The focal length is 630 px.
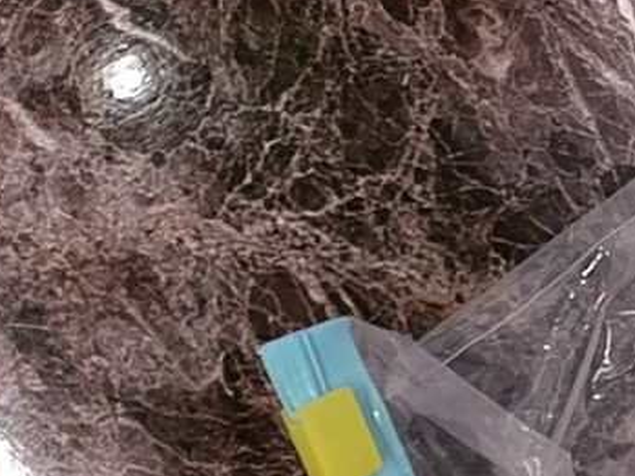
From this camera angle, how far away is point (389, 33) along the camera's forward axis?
0.462ft

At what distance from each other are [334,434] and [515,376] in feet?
0.19

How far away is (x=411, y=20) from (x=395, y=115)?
0.03 meters

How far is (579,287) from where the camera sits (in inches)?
5.34

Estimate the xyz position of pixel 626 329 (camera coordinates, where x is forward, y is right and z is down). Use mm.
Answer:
(135, 73, 22)

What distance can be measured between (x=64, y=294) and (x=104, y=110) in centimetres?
4.0

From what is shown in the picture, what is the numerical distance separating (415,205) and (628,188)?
0.184 ft

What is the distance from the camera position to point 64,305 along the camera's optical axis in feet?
0.41

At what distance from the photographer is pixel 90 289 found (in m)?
0.12

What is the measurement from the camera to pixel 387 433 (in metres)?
0.10

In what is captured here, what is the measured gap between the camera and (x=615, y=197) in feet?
0.46

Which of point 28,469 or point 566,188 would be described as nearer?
point 28,469

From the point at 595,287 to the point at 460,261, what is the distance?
0.04 meters

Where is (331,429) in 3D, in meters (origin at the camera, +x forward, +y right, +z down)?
(0.091, 0.002, 0.029)

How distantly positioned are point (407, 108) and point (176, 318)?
0.224 ft

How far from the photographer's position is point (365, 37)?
0.14 meters

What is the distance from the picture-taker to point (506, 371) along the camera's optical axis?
0.428ft

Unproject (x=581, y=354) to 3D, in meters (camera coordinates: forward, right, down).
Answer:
(0.133, 0.060, 0.027)

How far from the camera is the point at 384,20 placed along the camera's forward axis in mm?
141
